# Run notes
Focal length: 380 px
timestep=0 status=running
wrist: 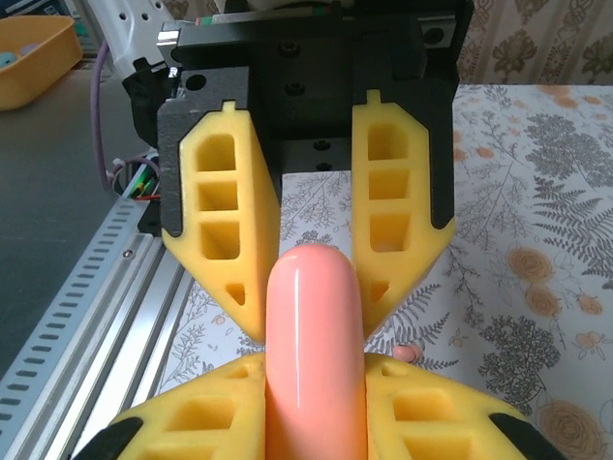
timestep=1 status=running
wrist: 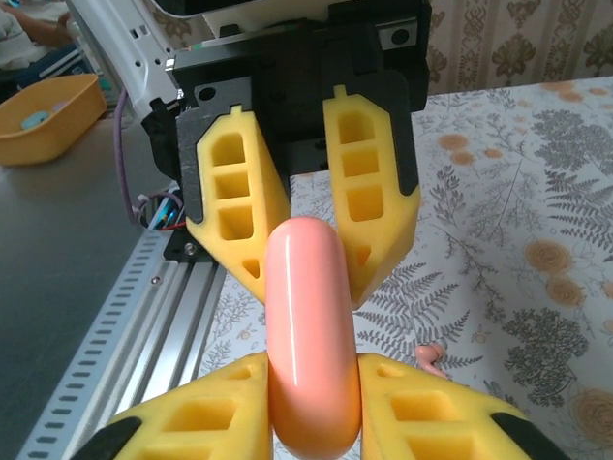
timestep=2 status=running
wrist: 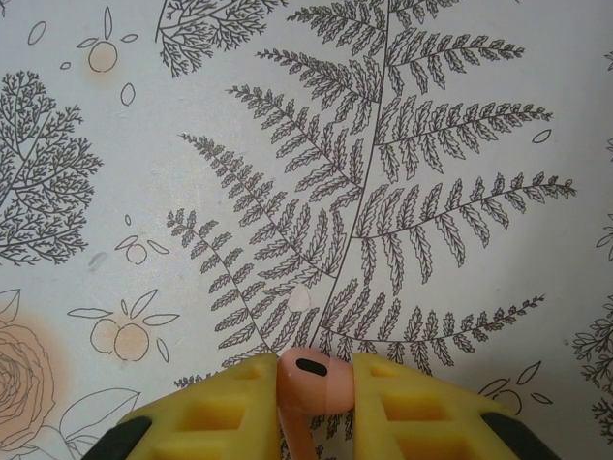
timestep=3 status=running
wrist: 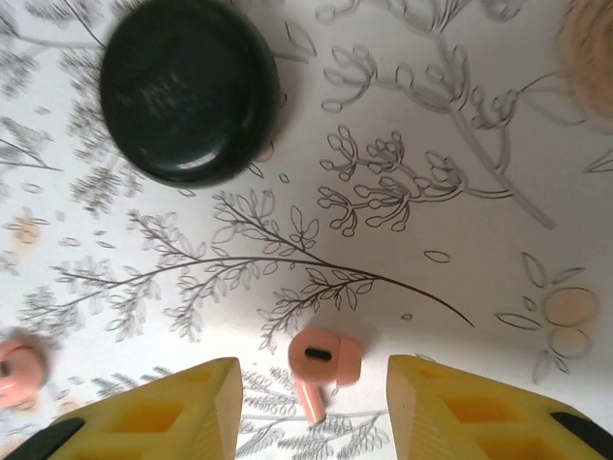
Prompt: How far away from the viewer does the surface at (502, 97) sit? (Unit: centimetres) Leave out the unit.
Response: 9.2

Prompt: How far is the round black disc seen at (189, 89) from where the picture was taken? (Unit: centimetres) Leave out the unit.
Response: 9.0

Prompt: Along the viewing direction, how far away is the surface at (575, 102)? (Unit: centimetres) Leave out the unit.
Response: 8.8

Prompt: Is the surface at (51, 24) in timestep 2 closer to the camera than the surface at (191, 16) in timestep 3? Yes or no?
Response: no

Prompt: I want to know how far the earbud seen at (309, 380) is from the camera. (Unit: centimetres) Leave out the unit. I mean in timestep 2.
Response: 8.8

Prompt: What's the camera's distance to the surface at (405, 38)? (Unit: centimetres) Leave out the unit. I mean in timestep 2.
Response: 9.9

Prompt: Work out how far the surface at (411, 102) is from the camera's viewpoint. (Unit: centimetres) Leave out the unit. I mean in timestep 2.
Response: 9.8

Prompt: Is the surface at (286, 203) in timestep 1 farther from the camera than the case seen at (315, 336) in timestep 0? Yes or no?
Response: yes

